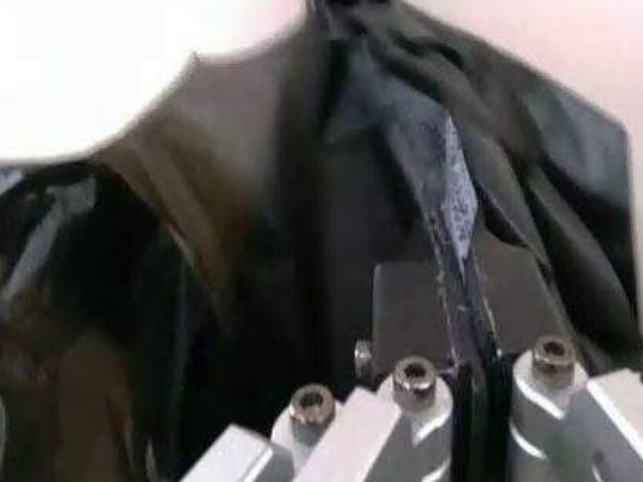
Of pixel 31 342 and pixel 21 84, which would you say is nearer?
pixel 31 342

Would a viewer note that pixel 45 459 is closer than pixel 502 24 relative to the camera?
Yes

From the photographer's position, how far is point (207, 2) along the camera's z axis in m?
0.362

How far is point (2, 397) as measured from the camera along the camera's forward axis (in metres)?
0.198

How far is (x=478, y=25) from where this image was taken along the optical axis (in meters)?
0.280

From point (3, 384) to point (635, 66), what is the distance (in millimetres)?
297

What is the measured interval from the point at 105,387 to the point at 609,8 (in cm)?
26.8

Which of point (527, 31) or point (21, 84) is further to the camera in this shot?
point (21, 84)

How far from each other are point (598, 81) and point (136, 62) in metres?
0.327

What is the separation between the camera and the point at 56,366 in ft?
0.673

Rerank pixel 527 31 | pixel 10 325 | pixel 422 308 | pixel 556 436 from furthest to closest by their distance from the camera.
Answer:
pixel 527 31, pixel 10 325, pixel 422 308, pixel 556 436

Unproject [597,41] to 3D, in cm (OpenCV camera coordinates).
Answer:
(14.4, -7.9, 24.8)

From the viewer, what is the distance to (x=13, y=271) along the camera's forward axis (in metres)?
0.201

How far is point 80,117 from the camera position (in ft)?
1.474

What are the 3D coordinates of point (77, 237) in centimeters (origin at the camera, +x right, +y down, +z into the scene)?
(-9.2, -0.1, 20.7)

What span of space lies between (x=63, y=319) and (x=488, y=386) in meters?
0.171

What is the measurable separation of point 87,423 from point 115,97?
270 mm

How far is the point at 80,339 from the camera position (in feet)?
0.685

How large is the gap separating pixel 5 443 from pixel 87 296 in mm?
46

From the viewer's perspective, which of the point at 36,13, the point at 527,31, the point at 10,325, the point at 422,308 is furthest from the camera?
the point at 36,13

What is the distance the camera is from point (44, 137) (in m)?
0.478

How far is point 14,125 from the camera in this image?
19.46 inches

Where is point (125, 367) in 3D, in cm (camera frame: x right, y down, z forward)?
(-7.6, 3.7, 21.1)
